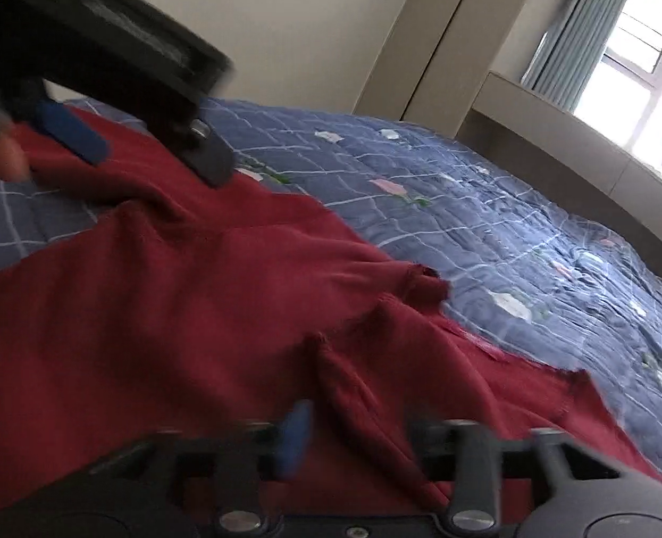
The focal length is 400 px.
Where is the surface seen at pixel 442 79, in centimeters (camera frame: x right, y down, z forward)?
(48.9, -88.0, 163.0)

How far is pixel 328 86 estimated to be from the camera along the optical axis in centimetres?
171.4

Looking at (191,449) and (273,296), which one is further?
(273,296)

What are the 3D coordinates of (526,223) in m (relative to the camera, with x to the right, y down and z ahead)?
(0.353, -0.089, 0.662)

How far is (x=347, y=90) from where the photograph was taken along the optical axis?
1.819m

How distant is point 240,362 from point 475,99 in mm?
1759

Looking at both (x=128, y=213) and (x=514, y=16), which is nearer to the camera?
(x=128, y=213)

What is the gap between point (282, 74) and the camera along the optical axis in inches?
59.08

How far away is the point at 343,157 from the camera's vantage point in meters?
0.524

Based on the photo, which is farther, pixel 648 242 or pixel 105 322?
pixel 648 242

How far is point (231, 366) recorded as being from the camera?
149mm

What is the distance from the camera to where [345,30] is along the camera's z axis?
154.5 cm

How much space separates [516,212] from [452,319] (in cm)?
50.2

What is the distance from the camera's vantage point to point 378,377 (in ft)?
0.532

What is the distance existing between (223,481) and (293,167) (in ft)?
1.255

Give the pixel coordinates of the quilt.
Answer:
(539,242)

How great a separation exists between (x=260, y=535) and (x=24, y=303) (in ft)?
0.487

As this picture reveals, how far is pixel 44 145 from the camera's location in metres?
0.243
